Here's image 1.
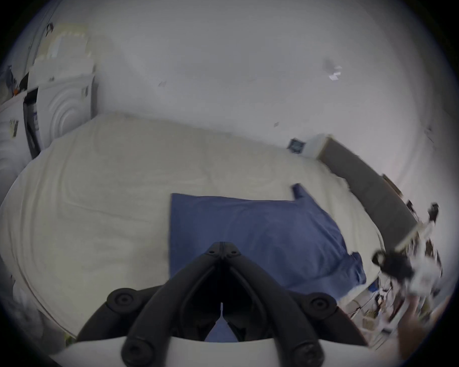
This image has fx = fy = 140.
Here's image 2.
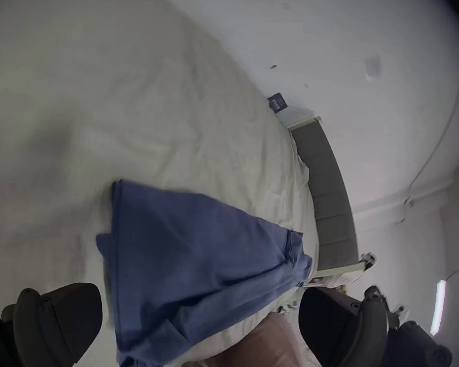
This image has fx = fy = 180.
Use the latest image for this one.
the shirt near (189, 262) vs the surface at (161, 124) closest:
shirt near (189, 262)
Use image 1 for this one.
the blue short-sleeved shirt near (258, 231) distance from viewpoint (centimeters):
38.1
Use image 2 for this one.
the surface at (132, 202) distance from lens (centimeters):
13.8
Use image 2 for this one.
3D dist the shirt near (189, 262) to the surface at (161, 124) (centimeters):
16.6
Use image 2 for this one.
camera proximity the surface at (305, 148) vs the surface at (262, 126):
surface at (262, 126)
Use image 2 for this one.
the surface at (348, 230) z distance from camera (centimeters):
95.4
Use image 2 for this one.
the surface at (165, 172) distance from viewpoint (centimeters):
18.6
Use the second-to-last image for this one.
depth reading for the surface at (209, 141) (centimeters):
75.3
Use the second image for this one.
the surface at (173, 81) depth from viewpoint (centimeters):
25.6
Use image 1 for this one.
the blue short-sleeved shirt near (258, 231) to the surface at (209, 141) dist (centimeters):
55.5
